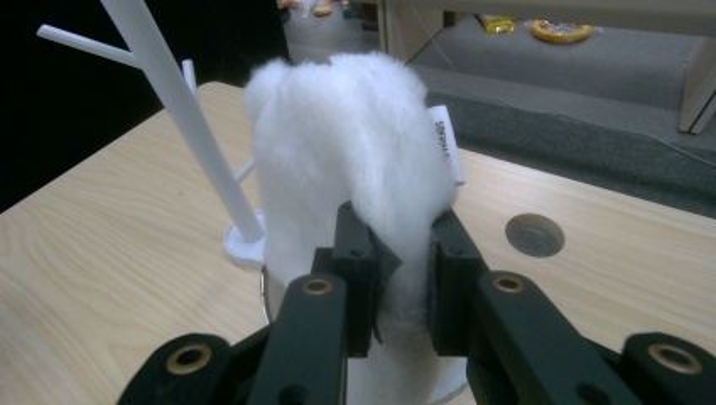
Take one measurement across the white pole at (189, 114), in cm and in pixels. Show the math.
True size ≈ 1.9 cm
Endpoints: (176, 123), (200, 108)
Size in the image = √((200 - 176)² + (123 - 108)²) = 28 px
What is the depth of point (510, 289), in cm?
6.9
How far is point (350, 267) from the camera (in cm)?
7.6
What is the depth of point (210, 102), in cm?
56.9
